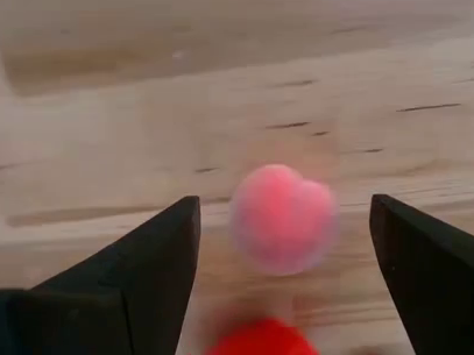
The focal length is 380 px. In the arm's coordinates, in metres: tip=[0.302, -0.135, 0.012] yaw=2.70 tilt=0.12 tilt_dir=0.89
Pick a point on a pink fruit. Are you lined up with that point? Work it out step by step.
Pink fruit: pixel (281, 217)
Spot straight below the gripper: (286, 176)
Offset right in the image ~ -0.002 m
Offset up in the image ~ -0.013 m
Image right, in the arm's axes = (cos(yaw), sin(yaw)) = (cos(2.70), sin(2.70)) = (-0.904, 0.427)
Image up, in the arm's axes = (-sin(yaw), cos(yaw)) = (-0.427, -0.904)
Move = offset right * image right + offset up * image up = -0.002 * (-0.904, 0.427) + (-0.013) * (-0.427, -0.904) = (0.007, 0.011) m
Target = tip + move = (0.302, -0.135) + (0.007, 0.011) = (0.309, -0.124) m
Length of the move = sqrt(0.007**2 + 0.011**2) = 0.013 m
Lined up (within 0.02 m)? 0.013 < 0.02, so yes
